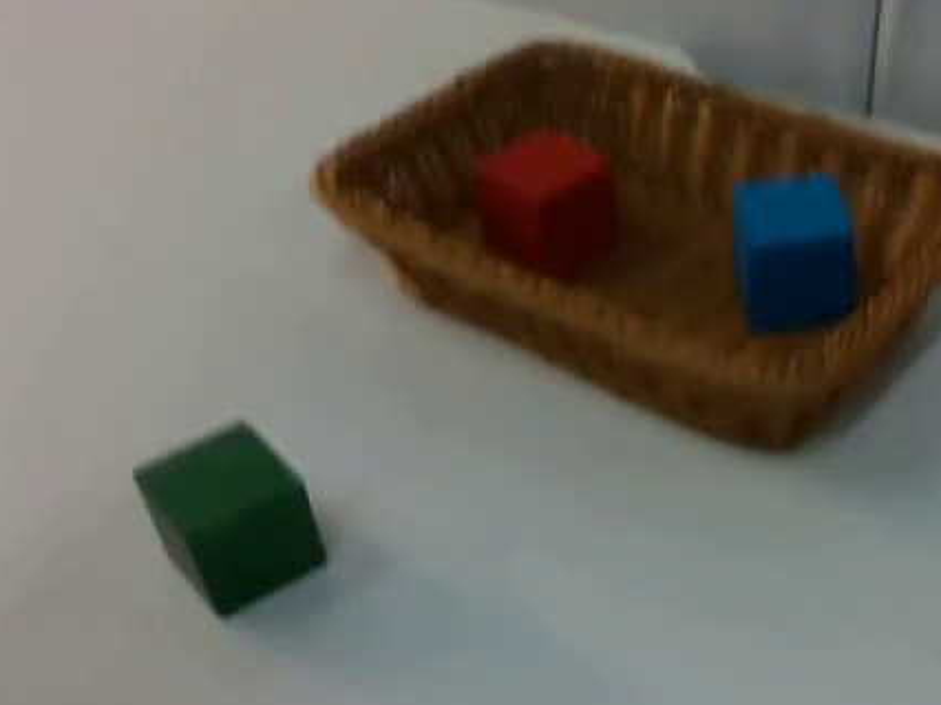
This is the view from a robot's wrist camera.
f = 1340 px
### Suppose a sheet of paper hides the photo's right half. Would most of the blue cube at [798, 266] be hidden?
yes

### If the basket at [703, 127] were laid flat and centered on top of the blue cube at [798, 266], would it overhang the edges?
yes

### Should a claim that the basket at [703, 127] takes up more space than the blue cube at [798, 266] be corrected?
no

### If you slide a sheet of paper up over the printed photo from its bottom edge, which of the green cube at [228, 507] or the red cube at [546, 208] gets hidden first?
the green cube

### Would the right arm have the shorter reach to the blue cube at [798, 266], if arms stood at the photo's left and right edges?
yes

### Suppose the green cube at [228, 507] stays put and the red cube at [546, 208] gets nudged toward it. Seen from the camera, does the red cube at [546, 208] slide right or left?
left

